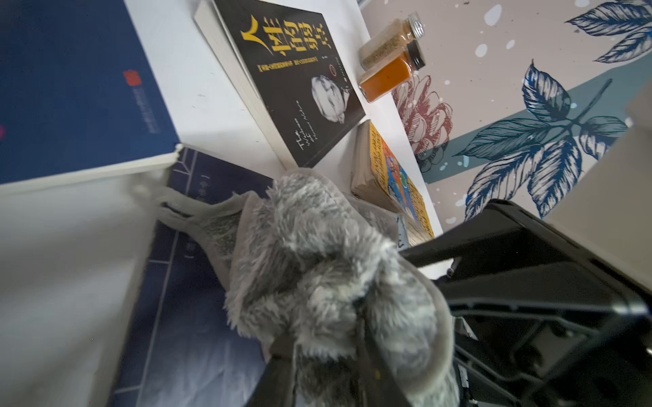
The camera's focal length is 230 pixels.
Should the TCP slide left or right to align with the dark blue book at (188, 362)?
left
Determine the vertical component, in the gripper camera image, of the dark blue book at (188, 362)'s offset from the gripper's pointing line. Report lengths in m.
0.029m down
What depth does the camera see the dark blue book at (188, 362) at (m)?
~0.112m
